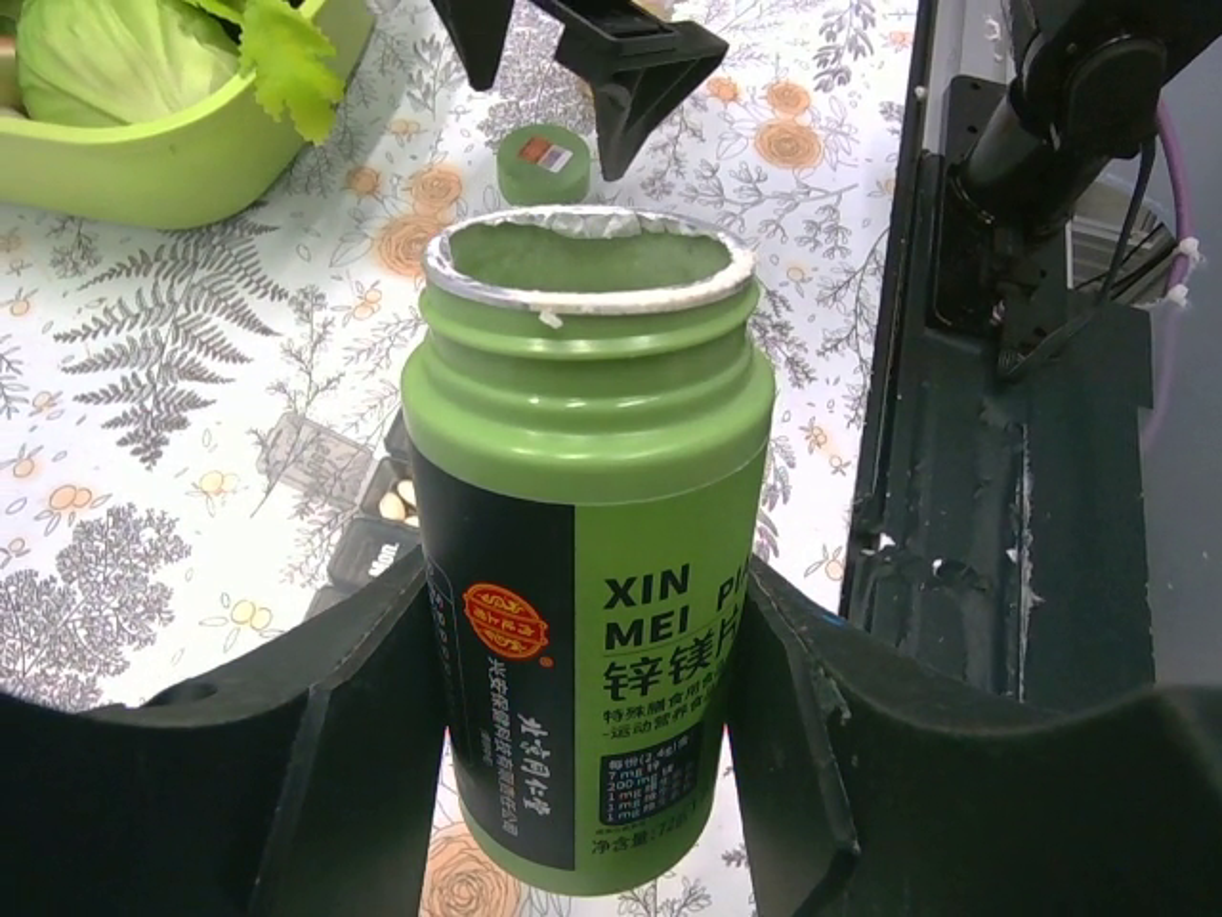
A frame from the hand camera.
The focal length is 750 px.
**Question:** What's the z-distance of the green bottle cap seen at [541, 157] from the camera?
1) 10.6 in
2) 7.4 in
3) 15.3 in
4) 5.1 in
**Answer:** 3)

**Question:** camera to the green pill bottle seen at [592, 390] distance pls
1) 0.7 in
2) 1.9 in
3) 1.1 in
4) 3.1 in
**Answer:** 4)

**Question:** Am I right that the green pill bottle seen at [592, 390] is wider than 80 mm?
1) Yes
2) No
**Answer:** 2)

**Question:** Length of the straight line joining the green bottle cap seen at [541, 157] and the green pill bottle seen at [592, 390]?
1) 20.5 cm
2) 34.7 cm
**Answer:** 2)

